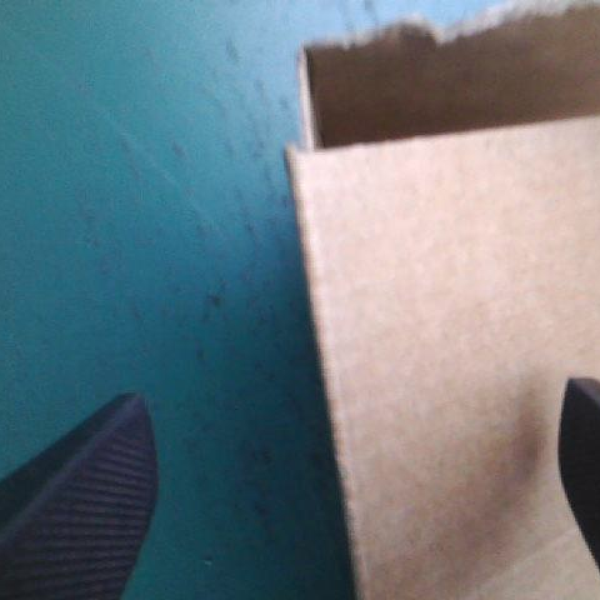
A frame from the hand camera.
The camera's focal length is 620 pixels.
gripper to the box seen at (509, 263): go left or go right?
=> right
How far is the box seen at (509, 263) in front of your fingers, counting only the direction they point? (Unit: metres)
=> 0.009
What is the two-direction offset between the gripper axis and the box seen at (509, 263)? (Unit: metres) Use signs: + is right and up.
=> [0.029, 0.031]
